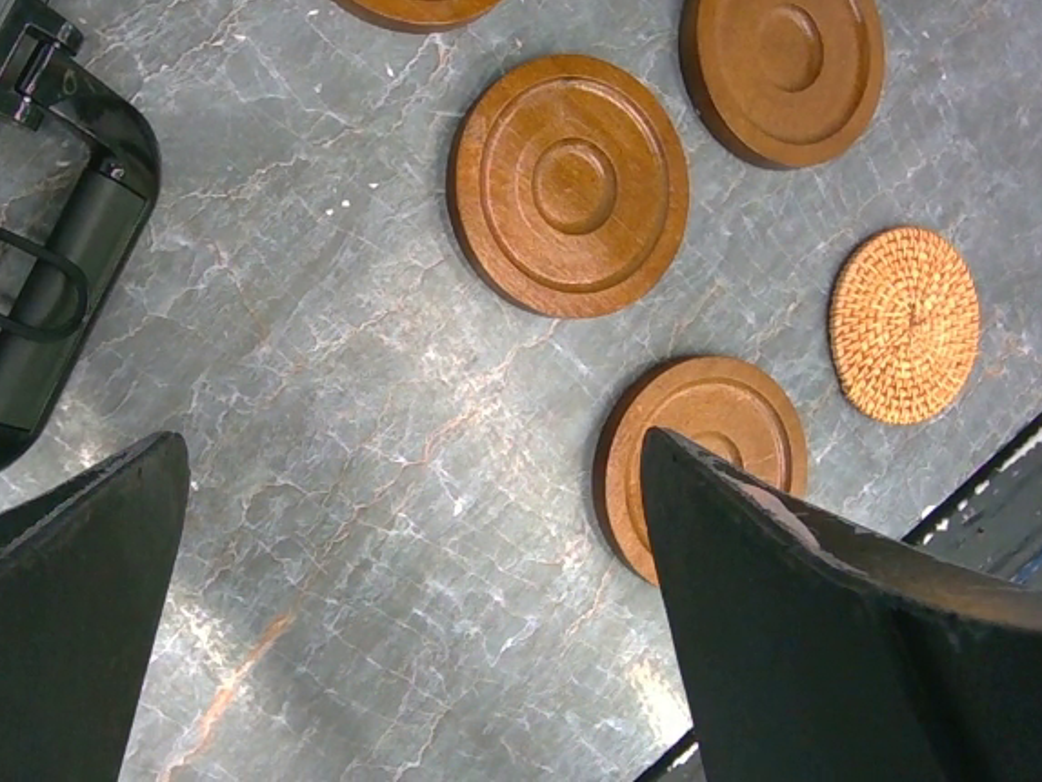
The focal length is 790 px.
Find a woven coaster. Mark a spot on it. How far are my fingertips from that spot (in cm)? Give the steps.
Where the fingertips would meet: at (409, 446), depth ≈ 14.9 cm
Woven coaster: at (902, 304), depth ≈ 39.3 cm
Ahead = object depth - fingertip depth = 39.3 - 14.9 = 24.4 cm
Right of the fingertips ≈ 24.5 cm
Down from the fingertips ≈ -4.0 cm
Total distance = sqrt(ahead^2 + right^2 + down^2) = sqrt(24.4^2 + 24.5^2 + (-4.0)^2) = 34.8 cm
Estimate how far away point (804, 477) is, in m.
0.373
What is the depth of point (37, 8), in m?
0.229
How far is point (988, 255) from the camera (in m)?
0.417
